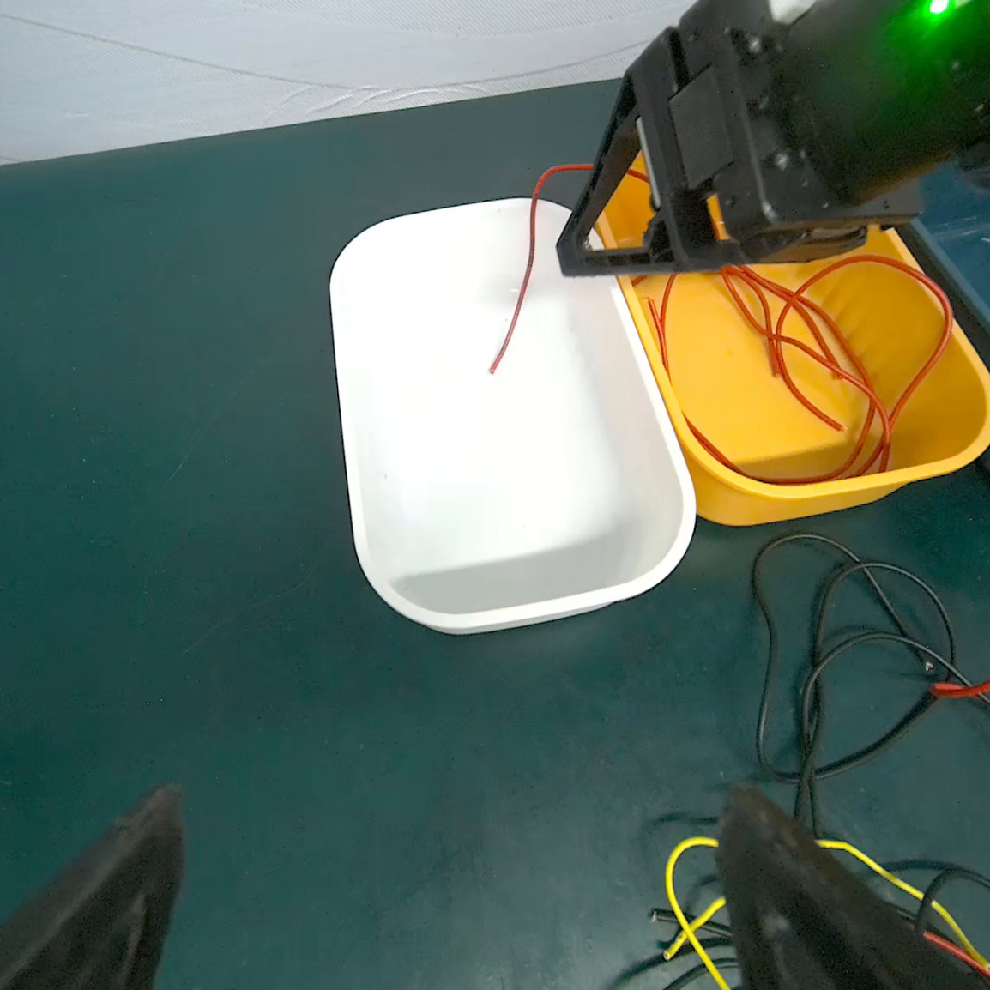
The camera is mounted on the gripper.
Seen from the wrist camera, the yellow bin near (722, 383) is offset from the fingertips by 18.3 centimetres to the right.
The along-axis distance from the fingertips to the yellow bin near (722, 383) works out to 29.9 centimetres.
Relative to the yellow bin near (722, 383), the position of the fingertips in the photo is lower.
